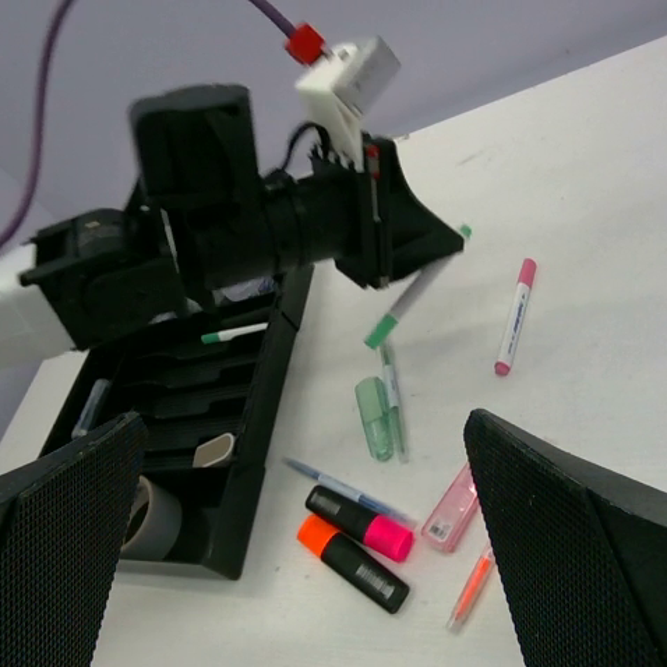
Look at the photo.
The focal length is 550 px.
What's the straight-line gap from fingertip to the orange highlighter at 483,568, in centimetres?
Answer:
Roughly 29.7 cm.
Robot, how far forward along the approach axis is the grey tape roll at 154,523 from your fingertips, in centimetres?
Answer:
12.2 cm ahead.
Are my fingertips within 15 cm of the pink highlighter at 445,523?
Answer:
no
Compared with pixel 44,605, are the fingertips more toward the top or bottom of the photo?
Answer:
The fingertips are nearer the top of the photo than pixel 44,605.
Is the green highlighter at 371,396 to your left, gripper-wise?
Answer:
no
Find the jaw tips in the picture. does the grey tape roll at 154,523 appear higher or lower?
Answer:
The grey tape roll at 154,523 is lower in the picture.
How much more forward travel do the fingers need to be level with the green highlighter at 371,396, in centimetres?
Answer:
20.8 cm forward.
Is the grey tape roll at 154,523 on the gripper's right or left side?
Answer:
Left, no doubt.
